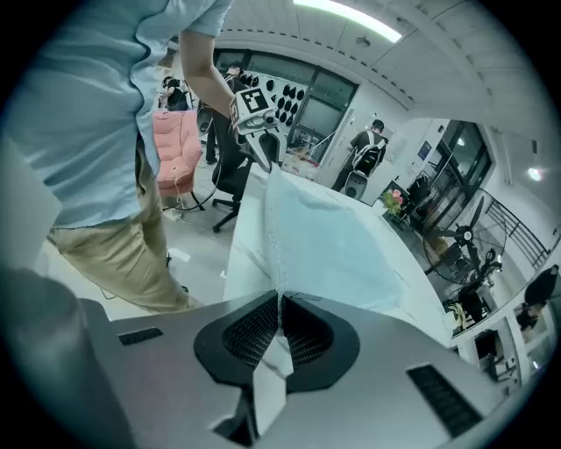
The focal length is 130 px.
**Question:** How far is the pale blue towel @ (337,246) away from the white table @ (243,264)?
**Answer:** 173 millimetres

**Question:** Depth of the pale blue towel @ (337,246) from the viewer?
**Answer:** 237 millimetres

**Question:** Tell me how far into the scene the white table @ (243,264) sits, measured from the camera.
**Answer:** 162 millimetres

